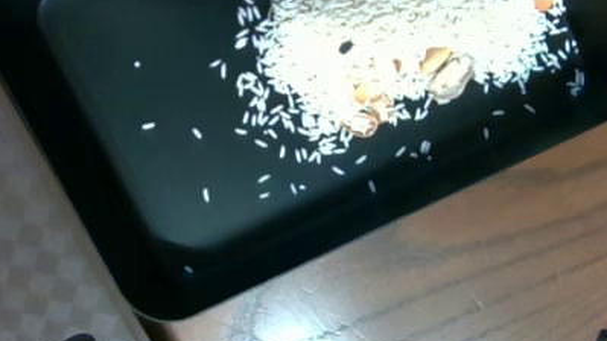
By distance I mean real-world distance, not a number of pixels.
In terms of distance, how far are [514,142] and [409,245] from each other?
0.262 feet

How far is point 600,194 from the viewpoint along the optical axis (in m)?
0.266

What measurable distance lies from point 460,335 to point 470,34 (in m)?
0.168

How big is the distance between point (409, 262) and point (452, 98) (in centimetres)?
9.3

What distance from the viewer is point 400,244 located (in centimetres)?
27.2

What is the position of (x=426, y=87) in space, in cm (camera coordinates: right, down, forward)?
(6.5, -4.4, 25.9)

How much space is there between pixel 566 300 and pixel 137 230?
244mm

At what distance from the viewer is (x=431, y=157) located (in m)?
0.264

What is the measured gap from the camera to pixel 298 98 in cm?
26.3

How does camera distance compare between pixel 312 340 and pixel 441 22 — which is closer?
pixel 441 22

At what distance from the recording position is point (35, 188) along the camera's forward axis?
273mm

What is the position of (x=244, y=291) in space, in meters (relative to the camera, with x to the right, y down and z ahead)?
(-0.028, 0.059, 0.240)

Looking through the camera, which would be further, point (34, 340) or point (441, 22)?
point (34, 340)

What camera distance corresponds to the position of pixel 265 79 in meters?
0.263

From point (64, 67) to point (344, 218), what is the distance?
166 millimetres

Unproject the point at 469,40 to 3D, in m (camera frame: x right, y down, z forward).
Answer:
(0.087, -0.068, 0.257)

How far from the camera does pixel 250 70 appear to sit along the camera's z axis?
0.263m

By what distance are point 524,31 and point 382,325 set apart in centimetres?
17.8

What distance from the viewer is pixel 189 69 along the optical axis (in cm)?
26.4

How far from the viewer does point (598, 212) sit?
0.266 metres
